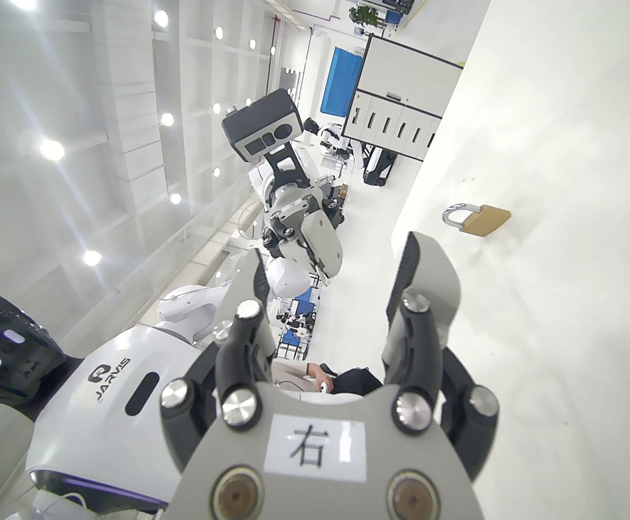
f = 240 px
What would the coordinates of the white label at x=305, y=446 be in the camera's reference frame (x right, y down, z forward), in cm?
(-0.3, 4.5, 5.1)
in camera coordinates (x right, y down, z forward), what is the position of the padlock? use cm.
(18.5, -3.3, 25.4)
